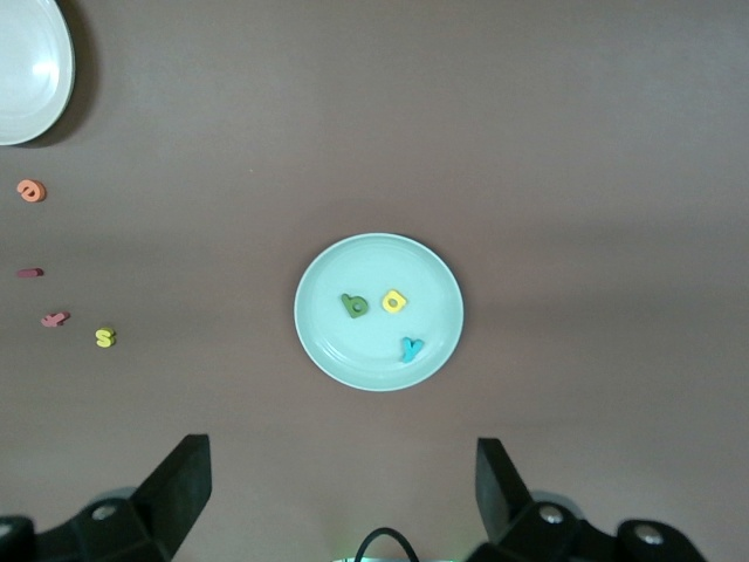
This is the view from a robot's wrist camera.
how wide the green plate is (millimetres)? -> ~198 mm
